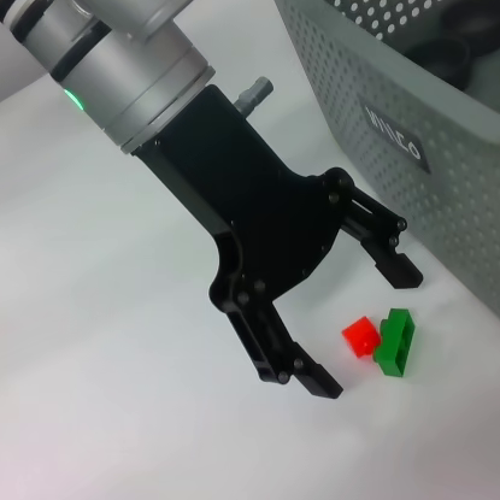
Let's figure out how wide the small red block is. Answer in cm. 1.6
Looking at this photo, what's the depth of the small red block? Answer in cm. 37.1
